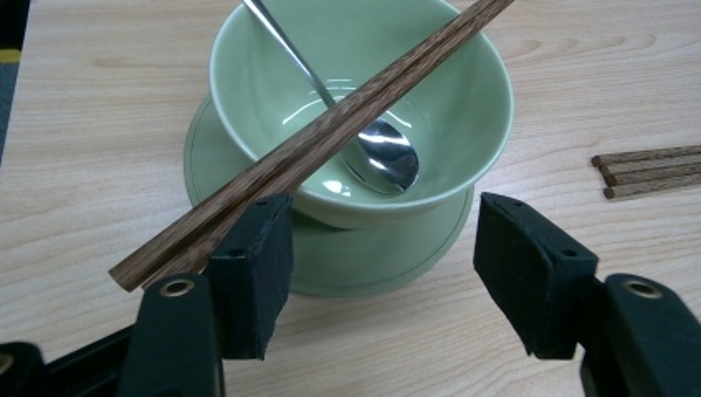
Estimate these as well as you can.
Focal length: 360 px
**Question:** Looking at this photo, what's the depth of the spoon near 381,153, in centimeters? Number only.
**Answer:** 17.2

**Question:** How much more distant from the viewpoint is the spot at 42,28 than the green bowl near 462,124, in centimeters? Number only.
**Answer:** 4.2

**Question:** From this vantage point, how far off is the spot at 285,310, in centimeters? Number only.
**Answer:** 16.4

